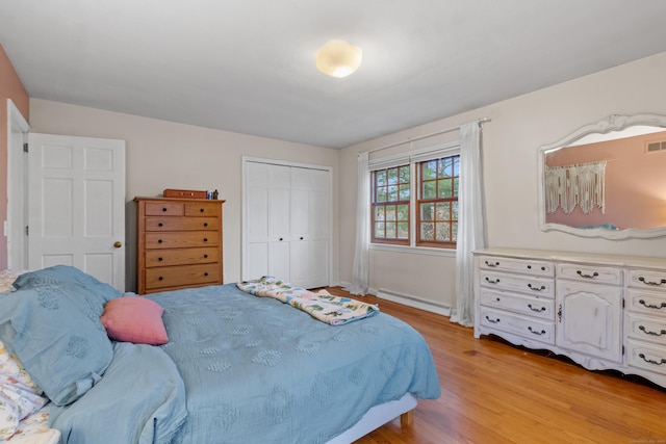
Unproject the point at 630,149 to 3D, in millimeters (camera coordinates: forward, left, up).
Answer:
(2596, -2465, 604)

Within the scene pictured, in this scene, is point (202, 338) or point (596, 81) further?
point (596, 81)

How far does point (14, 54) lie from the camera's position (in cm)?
238

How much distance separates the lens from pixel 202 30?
82.1 inches

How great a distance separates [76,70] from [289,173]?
113 inches

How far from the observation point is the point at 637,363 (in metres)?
2.22

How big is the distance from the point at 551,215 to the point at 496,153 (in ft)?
2.83

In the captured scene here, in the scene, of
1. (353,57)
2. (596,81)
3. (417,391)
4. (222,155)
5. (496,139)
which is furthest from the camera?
(222,155)

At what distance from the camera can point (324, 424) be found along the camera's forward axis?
1.33 metres

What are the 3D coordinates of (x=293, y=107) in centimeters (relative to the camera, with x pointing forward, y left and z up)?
(350, 44, 128)

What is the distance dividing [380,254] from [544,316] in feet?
8.02

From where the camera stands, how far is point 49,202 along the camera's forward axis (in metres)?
3.06

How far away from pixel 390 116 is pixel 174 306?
10.2ft

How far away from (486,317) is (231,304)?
2.43 m

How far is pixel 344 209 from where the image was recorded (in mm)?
5523

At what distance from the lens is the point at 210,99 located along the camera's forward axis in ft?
10.7

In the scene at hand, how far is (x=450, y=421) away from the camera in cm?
187

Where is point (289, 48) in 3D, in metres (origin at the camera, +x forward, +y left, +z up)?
(2.29, 0.32, 1.27)

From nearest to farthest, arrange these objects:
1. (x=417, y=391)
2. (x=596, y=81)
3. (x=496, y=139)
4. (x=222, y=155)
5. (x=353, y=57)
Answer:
1. (x=417, y=391)
2. (x=353, y=57)
3. (x=596, y=81)
4. (x=496, y=139)
5. (x=222, y=155)

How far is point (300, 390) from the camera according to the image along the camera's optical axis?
1279 millimetres

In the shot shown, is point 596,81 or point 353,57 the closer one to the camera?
point 353,57

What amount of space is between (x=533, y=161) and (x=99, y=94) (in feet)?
14.4

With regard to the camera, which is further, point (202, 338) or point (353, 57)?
point (353, 57)
